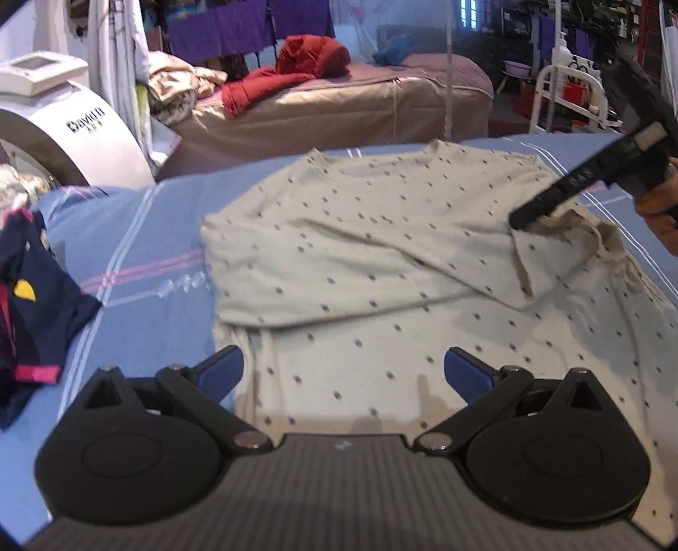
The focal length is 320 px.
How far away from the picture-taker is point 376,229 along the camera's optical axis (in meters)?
0.293

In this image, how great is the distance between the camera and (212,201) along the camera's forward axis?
1.220ft

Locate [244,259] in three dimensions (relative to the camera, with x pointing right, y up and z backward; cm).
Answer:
(-8.1, 1.1, -25.6)

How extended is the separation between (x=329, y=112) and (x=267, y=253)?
87.6cm

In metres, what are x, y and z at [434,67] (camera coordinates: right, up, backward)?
(0.378, 0.834, -1.047)

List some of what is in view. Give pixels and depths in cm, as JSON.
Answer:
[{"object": "rumpled red garment", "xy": [293, 68], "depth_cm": 107.6}]

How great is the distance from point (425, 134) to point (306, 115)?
0.440m

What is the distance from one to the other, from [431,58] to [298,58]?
603 millimetres

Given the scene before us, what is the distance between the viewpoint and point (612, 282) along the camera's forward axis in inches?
8.62

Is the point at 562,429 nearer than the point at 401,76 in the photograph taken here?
Yes

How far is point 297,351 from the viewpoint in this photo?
21.9 cm

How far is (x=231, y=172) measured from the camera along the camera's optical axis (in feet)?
1.375

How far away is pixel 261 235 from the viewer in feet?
0.908

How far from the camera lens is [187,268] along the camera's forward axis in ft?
0.951

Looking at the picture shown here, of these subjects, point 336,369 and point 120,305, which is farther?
point 120,305

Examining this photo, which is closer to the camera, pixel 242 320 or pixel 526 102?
pixel 242 320

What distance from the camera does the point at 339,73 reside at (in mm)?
1022

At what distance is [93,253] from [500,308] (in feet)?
1.530
